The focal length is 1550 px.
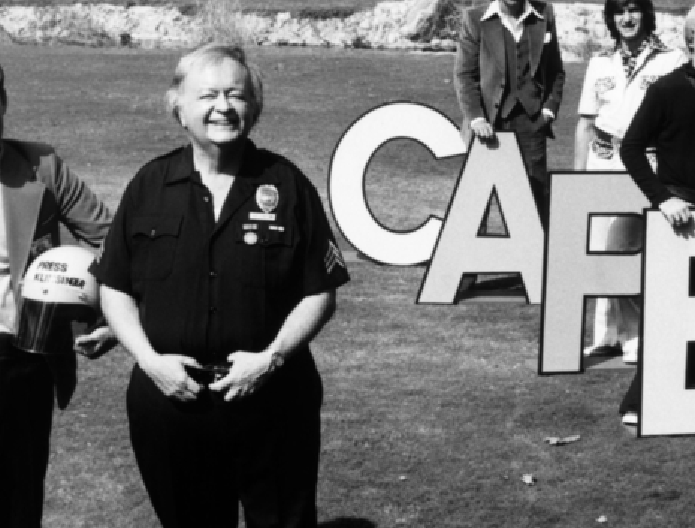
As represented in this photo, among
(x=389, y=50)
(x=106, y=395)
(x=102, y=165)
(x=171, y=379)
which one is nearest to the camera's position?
(x=171, y=379)

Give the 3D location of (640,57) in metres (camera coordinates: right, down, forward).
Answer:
(1.91, -1.35, 10.15)

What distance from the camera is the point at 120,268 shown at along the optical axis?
5.29 meters

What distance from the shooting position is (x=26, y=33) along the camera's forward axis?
2966 centimetres

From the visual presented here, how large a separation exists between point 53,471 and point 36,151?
3102 millimetres

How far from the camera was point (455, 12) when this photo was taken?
29.6m

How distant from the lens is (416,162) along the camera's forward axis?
18918 mm

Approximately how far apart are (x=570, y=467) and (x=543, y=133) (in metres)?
4.27

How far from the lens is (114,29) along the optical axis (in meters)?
30.0

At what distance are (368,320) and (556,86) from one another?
2.37 meters

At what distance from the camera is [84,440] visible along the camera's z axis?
29.5 feet

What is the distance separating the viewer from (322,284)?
5297mm

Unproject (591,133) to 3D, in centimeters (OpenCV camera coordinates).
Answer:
(174, -93, 1110)

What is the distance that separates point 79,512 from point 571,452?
9.18 ft

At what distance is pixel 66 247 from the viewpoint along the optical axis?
581cm

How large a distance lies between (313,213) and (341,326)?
6.34 metres

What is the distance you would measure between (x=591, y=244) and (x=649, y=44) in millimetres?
1590

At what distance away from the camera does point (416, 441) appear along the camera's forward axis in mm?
8961

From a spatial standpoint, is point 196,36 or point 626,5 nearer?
point 626,5

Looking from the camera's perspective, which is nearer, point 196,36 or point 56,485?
point 56,485

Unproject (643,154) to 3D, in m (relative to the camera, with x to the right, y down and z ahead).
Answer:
(1.64, -0.61, 8.61)

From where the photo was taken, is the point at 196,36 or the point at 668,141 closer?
the point at 668,141

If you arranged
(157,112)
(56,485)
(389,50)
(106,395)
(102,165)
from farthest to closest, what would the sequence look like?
1. (389,50)
2. (157,112)
3. (102,165)
4. (106,395)
5. (56,485)
